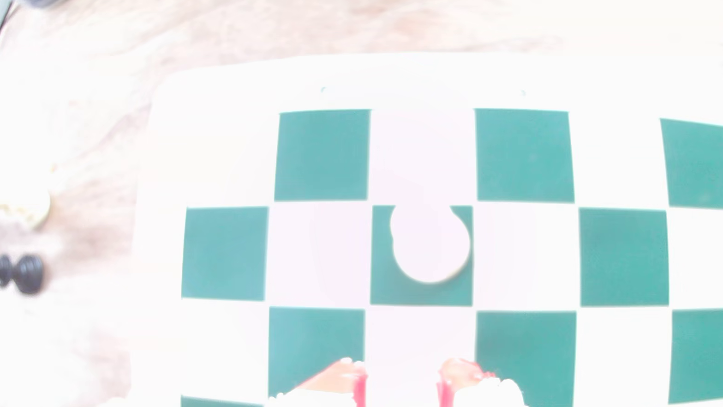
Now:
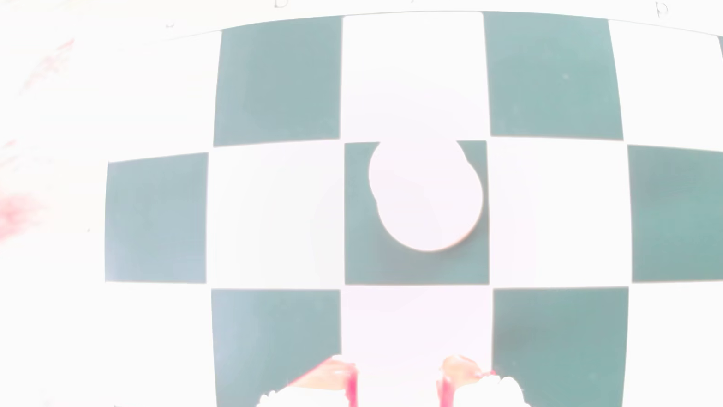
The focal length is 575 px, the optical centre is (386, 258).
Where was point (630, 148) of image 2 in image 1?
[581, 209]
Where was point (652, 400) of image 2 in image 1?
[601, 397]
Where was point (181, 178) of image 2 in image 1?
[244, 224]
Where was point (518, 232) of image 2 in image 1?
[494, 270]
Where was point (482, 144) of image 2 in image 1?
[469, 208]
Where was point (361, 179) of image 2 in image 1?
[382, 231]
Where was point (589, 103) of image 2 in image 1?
[550, 176]
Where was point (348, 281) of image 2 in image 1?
[371, 303]
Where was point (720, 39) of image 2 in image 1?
[662, 120]
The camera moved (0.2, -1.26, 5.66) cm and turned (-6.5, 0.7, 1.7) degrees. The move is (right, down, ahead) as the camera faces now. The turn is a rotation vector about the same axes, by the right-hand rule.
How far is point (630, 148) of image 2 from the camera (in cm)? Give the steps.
Match in image 1: (581, 209)
Lens distortion: too large to triangulate
Depth by eye ≈ 13.6 cm
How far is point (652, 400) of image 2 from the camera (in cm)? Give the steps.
Match in image 1: (601, 397)
Lens distortion: too large to triangulate
Depth by eye ≈ 13.5 cm
